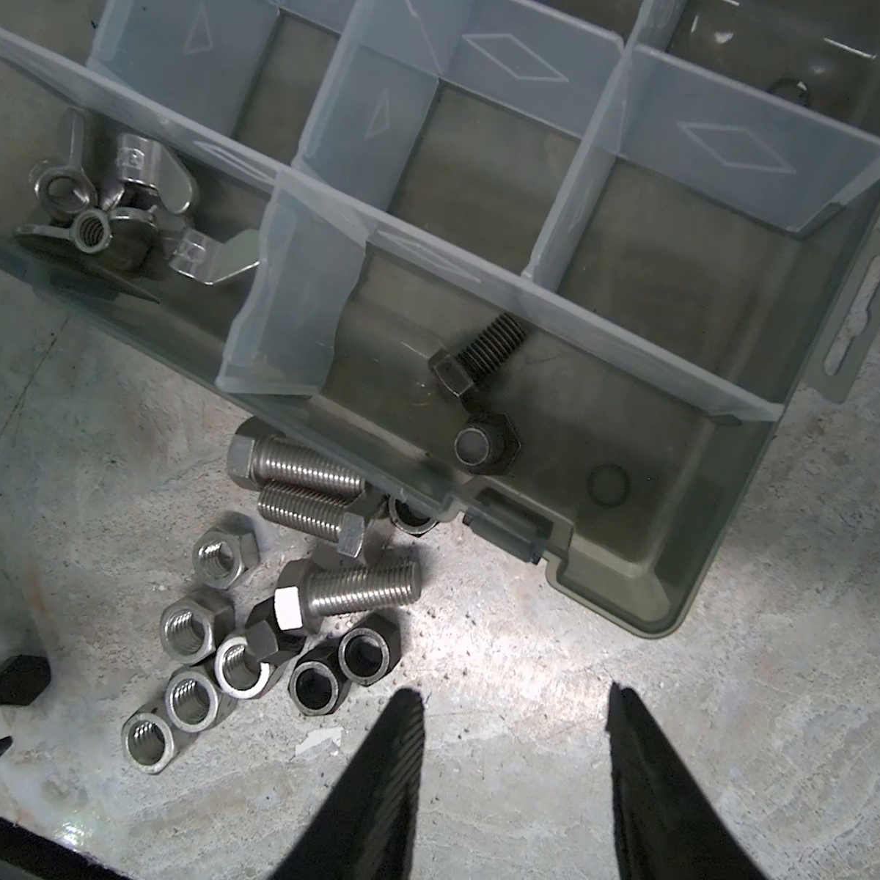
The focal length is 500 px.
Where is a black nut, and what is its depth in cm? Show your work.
Position in the image: (371, 646)
Edges: (344, 672), (398, 627)
Size in the image = sqrt((398 - 344)**2 + (672 - 627)**2) = 70 px
Physical size ~ 2.5 cm
Depth = focal length * physical size / size in the image = 500 * 2.5 / 70 = 17.9 cm
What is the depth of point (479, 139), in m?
0.19
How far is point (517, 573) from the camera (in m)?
0.19
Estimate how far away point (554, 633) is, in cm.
18.8
